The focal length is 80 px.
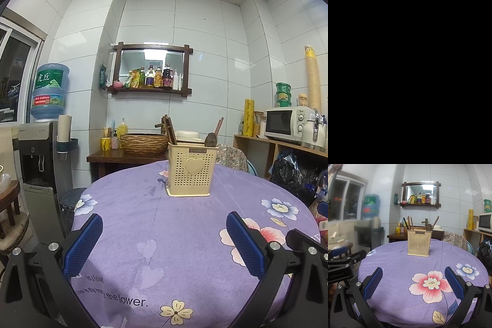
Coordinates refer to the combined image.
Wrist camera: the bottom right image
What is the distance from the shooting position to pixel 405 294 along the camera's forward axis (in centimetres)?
20.1

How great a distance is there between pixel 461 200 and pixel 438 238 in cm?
100.2

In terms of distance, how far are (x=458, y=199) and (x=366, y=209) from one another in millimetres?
1627

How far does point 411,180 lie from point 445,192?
0.763 metres

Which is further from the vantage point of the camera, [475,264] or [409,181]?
[409,181]

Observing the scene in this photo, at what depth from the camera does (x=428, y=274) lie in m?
0.297

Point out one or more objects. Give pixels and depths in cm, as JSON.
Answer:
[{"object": "wooden spoon", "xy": [429, 227], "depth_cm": 42.4}, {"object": "cream perforated basket", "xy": [419, 243], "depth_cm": 44.6}]

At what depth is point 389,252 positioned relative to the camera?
505 millimetres

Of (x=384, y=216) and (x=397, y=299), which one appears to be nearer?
(x=397, y=299)

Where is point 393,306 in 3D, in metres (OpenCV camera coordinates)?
(-0.045, 0.160, 0.156)

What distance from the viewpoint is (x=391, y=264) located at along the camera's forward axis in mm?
363

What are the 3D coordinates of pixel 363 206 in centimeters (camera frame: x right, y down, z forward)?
(-73.6, -60.7, 94.2)

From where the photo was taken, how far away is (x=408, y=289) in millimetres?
224

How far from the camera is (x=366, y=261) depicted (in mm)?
369

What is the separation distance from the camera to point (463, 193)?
0.986 m

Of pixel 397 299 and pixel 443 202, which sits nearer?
pixel 397 299

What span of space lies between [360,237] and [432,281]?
122.2 centimetres

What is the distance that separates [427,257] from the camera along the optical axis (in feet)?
1.463
